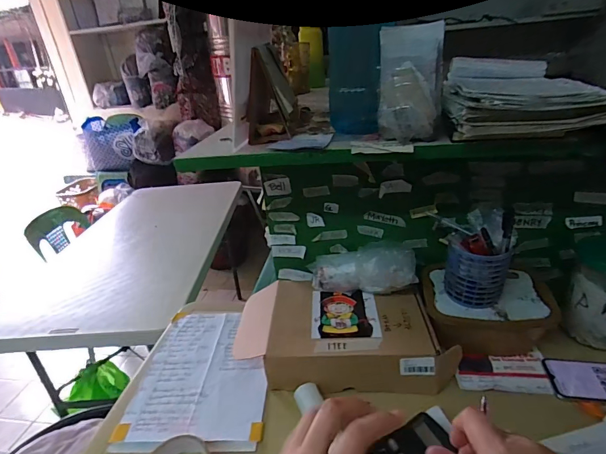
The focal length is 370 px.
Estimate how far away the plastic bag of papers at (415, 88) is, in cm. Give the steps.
Opposite edges: (410, 25), (408, 141)
Physical span ~ 15.5 cm
Span in the image = sqrt((410 - 408)**2 + (141 - 25)**2) = 116 px
Distance = focal length * physical span / span in the image = 370 * 15.5 / 116 = 49.4 cm
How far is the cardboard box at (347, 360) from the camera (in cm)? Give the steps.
Opposite edges: (236, 333), (461, 349)
Physical span ~ 38.7 cm
Span in the image = sqrt((461 - 236)**2 + (349 - 333)**2) = 226 px
Distance = focal length * physical span / span in the image = 370 * 38.7 / 226 = 63.4 cm
